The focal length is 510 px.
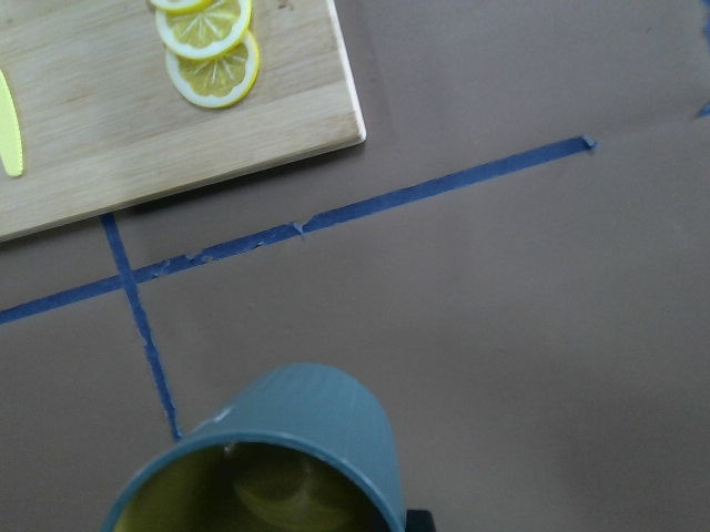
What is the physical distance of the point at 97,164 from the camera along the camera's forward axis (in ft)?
1.10

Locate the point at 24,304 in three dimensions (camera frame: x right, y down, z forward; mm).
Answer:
(-239, 29, 369)

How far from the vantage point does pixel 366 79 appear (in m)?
0.32

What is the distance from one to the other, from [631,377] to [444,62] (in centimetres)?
22.7

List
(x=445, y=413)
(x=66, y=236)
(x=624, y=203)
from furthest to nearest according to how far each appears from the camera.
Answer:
(x=66, y=236) > (x=445, y=413) > (x=624, y=203)

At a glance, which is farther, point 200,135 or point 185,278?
point 185,278

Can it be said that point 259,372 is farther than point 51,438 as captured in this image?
No

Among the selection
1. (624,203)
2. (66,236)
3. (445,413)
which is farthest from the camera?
(66,236)

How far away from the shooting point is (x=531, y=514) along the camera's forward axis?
335 mm

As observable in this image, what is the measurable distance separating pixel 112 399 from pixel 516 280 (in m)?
0.29

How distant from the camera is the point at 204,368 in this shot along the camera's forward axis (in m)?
0.36

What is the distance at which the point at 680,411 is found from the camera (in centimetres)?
31.6

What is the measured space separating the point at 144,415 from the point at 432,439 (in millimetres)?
202

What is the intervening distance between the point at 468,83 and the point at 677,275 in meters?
0.17

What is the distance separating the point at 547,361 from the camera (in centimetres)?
32.4

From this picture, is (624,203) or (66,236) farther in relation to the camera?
(66,236)

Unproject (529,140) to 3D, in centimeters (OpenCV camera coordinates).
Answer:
(10.6, -7.6, 31.3)

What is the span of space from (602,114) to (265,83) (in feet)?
0.67

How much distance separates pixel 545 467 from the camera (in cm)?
33.1

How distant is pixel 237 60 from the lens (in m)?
0.31

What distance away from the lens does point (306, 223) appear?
0.34 meters

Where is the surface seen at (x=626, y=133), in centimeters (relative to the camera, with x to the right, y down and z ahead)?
(16.1, -7.8, 30.6)

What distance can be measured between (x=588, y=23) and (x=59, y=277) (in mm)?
385
